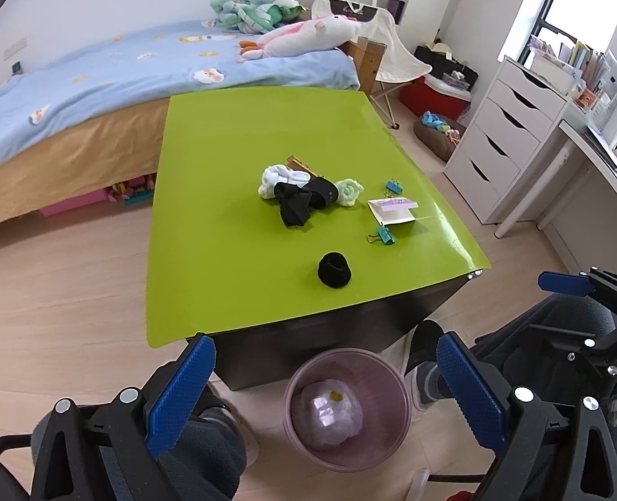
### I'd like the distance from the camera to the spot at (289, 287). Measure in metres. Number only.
0.288

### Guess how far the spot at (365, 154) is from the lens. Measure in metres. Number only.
0.471

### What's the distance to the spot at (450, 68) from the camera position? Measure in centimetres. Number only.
128.9

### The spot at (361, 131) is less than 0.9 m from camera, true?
yes

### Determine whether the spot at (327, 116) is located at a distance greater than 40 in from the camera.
no

